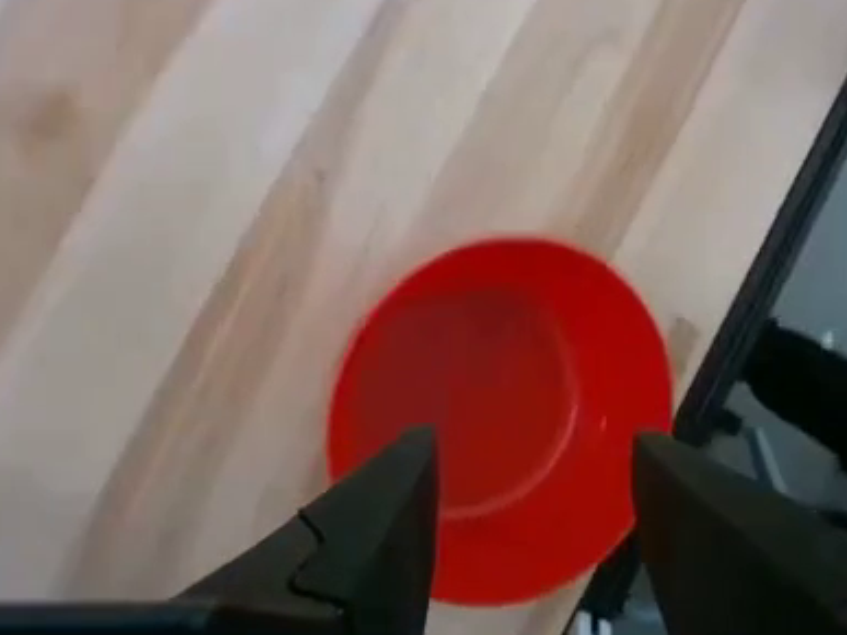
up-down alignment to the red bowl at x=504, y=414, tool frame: down: 69 millimetres
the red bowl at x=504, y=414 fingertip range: 166 millimetres
